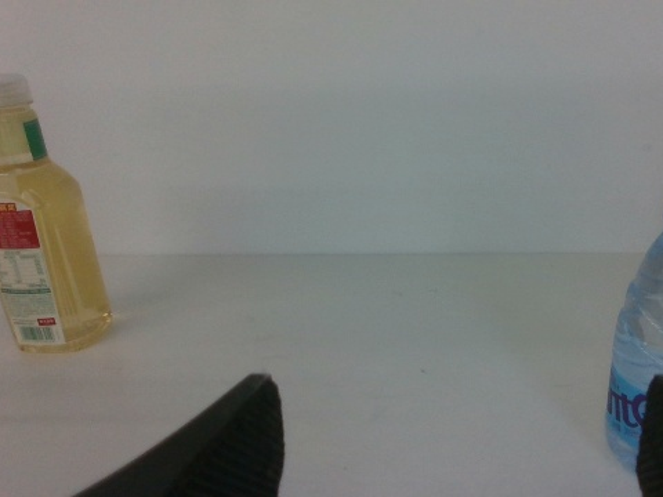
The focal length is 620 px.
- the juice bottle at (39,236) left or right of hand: left
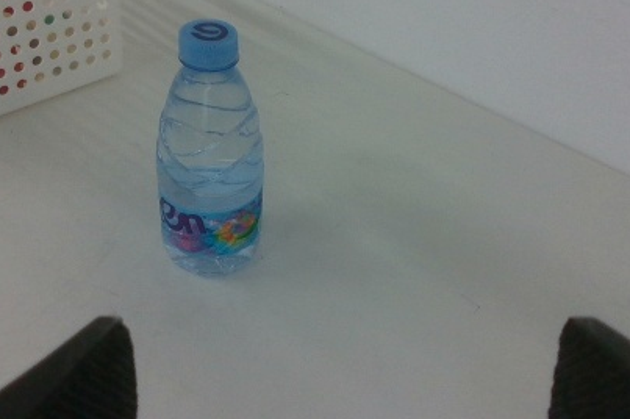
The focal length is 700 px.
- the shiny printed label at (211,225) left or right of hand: left
